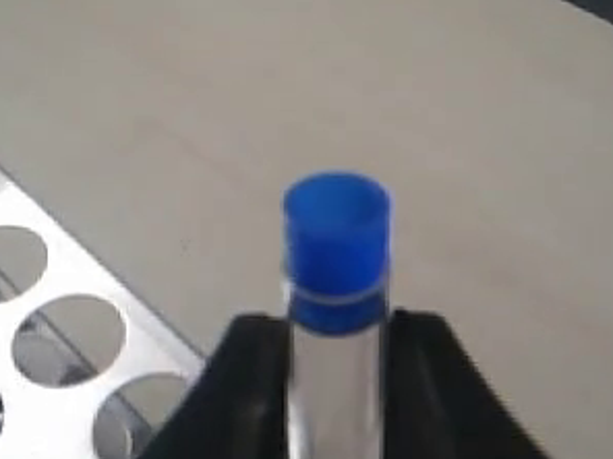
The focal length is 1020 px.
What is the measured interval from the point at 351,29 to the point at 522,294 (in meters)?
0.16

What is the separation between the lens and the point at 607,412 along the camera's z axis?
0.30 metres

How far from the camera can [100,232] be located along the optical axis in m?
0.34

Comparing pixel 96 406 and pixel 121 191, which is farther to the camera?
pixel 121 191

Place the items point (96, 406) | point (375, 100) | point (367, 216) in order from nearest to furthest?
point (367, 216) → point (96, 406) → point (375, 100)

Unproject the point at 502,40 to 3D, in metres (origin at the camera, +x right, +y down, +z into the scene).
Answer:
(0.086, -0.083, 0.441)

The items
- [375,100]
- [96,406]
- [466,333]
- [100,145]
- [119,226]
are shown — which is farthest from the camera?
[375,100]

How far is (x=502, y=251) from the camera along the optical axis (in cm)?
34.6

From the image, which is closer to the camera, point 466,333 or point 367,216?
point 367,216

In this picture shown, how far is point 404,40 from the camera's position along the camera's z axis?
43.6cm

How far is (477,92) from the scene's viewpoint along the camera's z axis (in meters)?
0.41

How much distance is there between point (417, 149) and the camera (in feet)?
1.26

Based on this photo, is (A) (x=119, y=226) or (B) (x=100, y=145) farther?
(B) (x=100, y=145)

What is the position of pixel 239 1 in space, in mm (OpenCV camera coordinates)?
(-30, -103, 451)

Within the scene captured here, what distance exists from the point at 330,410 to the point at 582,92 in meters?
0.33

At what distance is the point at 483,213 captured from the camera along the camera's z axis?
1.178ft

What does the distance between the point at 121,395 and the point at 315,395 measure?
0.09 m

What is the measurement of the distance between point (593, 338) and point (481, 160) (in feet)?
0.28

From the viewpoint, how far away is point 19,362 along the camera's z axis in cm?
20.2

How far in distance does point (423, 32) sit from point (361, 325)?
0.35 metres

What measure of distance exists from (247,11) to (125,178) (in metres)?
0.12

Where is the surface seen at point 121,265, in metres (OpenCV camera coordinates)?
(-0.059, 0.011, 0.332)

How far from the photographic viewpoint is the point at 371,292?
0.10 meters
